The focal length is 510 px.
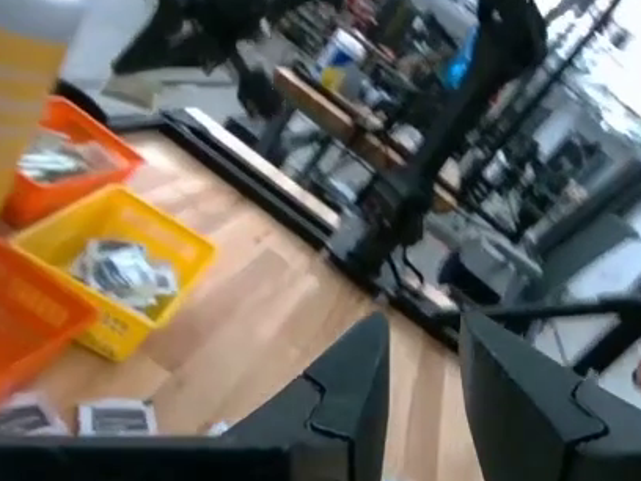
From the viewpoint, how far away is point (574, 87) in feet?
13.89

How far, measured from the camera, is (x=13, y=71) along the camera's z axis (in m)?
0.32

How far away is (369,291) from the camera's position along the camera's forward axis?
765mm

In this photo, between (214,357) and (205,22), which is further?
(214,357)

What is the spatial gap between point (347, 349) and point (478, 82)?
625mm

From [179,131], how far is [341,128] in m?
1.03

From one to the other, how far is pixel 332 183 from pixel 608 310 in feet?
7.96

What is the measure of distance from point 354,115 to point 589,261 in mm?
1155

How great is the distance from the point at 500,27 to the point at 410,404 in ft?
1.52

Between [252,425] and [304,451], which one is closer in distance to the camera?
[304,451]

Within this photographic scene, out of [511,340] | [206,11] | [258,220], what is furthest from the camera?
[258,220]

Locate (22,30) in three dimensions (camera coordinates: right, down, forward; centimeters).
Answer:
(-16.6, -11.8, 30.6)

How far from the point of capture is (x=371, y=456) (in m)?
0.08

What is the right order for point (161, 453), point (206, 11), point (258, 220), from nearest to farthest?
point (161, 453) < point (206, 11) < point (258, 220)

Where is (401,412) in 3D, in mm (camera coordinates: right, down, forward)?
(92, 194, 563)

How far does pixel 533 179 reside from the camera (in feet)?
7.98

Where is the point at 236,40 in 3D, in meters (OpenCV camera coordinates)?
(-0.068, -0.165, 0.432)

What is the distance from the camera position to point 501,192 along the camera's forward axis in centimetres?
230.2

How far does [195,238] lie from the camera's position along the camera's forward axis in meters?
0.50

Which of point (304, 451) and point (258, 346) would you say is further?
point (258, 346)

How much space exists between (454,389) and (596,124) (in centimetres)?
433.7

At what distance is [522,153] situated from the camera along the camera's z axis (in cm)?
261.8

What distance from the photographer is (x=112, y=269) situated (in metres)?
0.45
